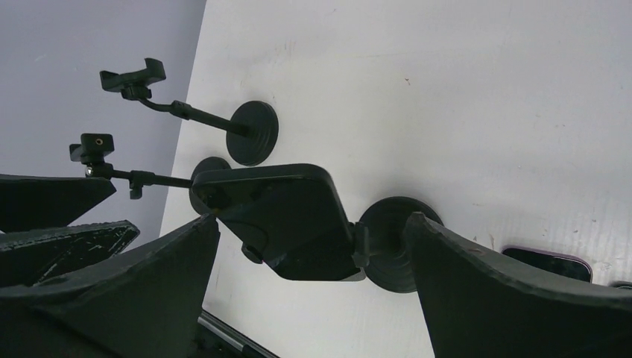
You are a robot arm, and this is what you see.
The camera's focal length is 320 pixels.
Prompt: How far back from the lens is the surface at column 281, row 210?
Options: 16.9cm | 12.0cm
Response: 16.9cm

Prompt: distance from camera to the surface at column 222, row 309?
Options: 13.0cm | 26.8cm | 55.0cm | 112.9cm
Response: 55.0cm

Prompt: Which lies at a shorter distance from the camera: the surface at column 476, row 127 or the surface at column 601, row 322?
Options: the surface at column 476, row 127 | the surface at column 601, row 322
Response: the surface at column 601, row 322

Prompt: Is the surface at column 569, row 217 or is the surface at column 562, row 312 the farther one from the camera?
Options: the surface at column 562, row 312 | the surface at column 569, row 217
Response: the surface at column 569, row 217

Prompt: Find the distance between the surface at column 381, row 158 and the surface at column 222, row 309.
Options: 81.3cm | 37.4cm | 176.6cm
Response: 37.4cm

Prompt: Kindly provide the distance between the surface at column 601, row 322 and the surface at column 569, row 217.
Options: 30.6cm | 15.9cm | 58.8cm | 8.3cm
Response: 30.6cm

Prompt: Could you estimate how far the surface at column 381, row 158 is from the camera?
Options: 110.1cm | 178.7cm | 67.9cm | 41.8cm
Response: 41.8cm

